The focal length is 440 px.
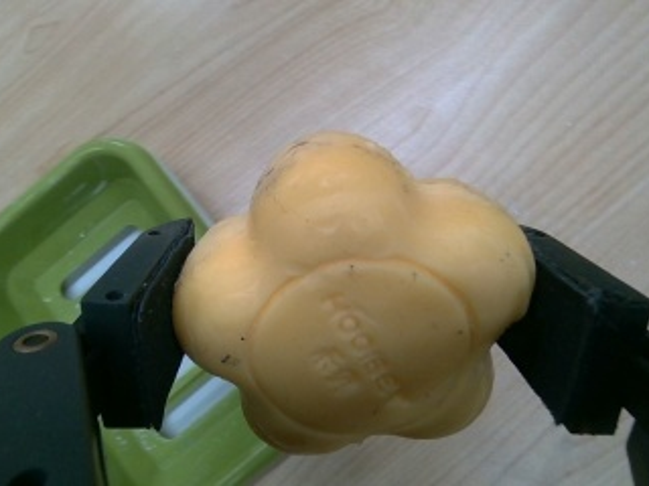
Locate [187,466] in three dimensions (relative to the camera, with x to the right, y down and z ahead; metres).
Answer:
(-0.052, 0.085, 0.163)

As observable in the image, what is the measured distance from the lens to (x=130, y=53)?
202mm

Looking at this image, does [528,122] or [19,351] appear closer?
[19,351]

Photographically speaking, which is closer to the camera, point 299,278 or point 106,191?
point 299,278

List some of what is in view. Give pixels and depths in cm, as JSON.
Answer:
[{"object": "green soap dish", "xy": [69, 252], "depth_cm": 17.8}, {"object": "orange flower-shaped soap", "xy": [351, 294], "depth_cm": 6.1}]

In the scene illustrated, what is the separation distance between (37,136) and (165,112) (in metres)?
0.063

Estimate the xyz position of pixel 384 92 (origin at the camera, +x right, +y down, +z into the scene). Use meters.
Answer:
(0.025, -0.065, 0.191)

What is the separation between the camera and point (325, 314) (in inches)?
2.42

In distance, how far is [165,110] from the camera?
197 mm

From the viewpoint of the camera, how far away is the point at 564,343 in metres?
0.074

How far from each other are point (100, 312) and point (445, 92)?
0.553 ft

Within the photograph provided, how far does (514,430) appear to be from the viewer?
0.171 metres

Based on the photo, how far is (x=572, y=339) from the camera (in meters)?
0.072

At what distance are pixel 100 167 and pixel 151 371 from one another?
0.395ft

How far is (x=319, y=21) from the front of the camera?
198 mm

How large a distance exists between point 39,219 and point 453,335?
164 millimetres

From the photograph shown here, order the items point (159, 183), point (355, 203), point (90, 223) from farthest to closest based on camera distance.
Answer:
point (90, 223) > point (159, 183) > point (355, 203)

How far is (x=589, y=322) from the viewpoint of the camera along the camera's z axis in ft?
0.225
